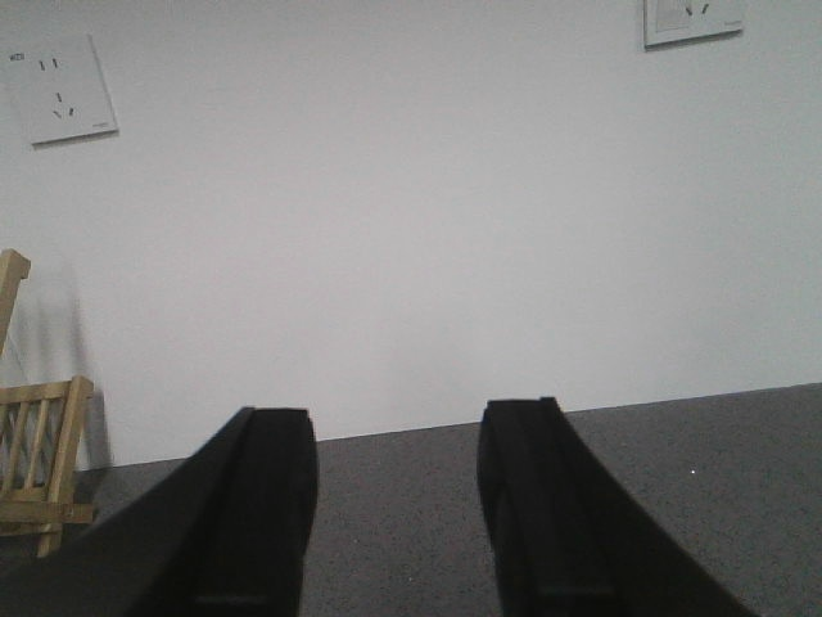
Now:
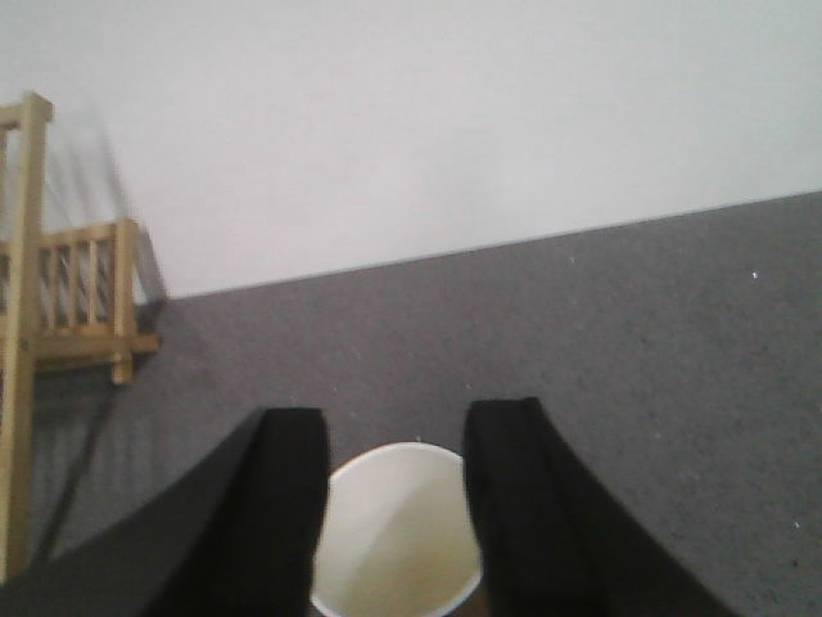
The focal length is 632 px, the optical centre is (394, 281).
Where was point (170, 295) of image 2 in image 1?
[114, 462]
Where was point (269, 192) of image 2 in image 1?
[229, 361]
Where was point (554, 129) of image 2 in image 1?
[503, 320]
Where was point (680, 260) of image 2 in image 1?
[623, 453]
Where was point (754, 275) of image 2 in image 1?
[692, 473]
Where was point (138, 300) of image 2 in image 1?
[80, 466]
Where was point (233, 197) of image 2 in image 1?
[193, 364]
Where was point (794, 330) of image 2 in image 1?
[731, 532]
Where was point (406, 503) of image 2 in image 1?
out of view
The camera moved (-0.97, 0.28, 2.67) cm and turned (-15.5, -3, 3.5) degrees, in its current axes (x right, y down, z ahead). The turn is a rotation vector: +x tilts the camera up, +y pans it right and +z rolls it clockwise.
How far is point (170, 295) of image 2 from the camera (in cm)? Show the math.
In image 1: (114, 462)
Lens distortion: small
With the camera's turn undone = (114, 462) rotated by (15.5, 3, -3.5) degrees = (169, 299)
Shift in y = 299 - 295 = 4 px, too small to triangulate
Depth ≈ 75.3 cm
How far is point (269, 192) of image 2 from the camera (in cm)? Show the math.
In image 1: (229, 361)
Lens distortion: small
With the camera's turn undone = (229, 361) rotated by (15.5, 3, -3.5) degrees = (264, 198)
Shift in y = 198 - 192 = 6 px, too small to triangulate
Depth ≈ 66.6 cm
